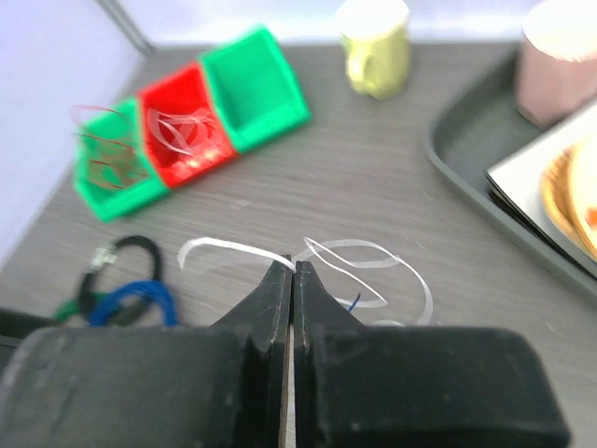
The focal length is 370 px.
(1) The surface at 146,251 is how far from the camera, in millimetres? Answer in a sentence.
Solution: The surface at 146,251 sits 545 millimetres from the camera.
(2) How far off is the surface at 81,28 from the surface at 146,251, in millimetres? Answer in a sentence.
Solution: Measured in 3D, the distance from the surface at 146,251 to the surface at 81,28 is 539 millimetres.
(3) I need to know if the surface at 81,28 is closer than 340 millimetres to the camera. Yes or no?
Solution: No
